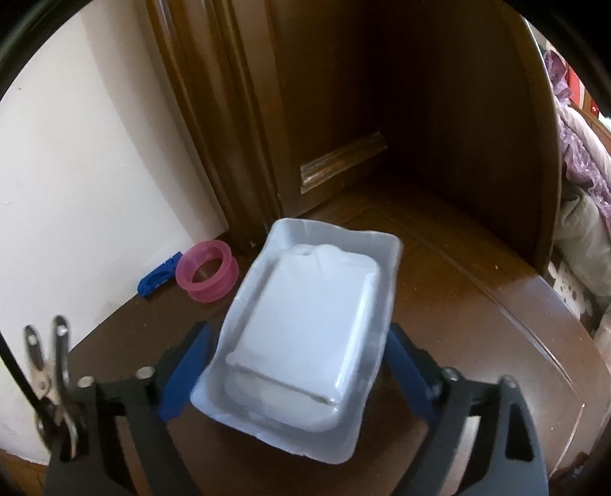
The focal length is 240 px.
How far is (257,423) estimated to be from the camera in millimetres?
85

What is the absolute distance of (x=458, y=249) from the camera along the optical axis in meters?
0.135

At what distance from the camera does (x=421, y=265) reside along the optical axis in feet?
0.438

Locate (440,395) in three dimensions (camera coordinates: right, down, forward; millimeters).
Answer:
(48, 45, 57)

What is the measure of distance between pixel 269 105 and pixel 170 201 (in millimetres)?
85

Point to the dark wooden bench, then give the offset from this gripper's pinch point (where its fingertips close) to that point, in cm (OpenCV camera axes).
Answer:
(477, 305), offset (11.1, -0.7, -2.2)

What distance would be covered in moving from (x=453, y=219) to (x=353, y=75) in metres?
0.133

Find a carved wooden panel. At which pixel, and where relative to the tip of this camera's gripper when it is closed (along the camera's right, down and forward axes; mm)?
(344, 114), offset (36, -143, 15)

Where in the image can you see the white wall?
(96,171)

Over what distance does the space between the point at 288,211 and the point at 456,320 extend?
0.417 feet

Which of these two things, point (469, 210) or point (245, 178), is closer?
point (245, 178)

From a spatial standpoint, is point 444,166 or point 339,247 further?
point 444,166

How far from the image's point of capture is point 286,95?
10.8 cm

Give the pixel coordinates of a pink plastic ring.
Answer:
(206, 271)

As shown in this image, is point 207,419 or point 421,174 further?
point 421,174

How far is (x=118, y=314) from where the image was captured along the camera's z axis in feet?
0.473

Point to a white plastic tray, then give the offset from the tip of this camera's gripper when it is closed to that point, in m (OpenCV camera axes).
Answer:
(305, 343), offset (0.004, -0.003, -0.044)

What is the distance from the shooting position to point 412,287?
0.126 m

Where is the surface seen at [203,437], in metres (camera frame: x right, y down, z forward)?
(-0.048, 0.093, 0.089)

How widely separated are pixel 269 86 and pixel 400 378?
14.7cm

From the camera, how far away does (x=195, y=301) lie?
143mm

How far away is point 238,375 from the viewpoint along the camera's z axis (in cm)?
8.5
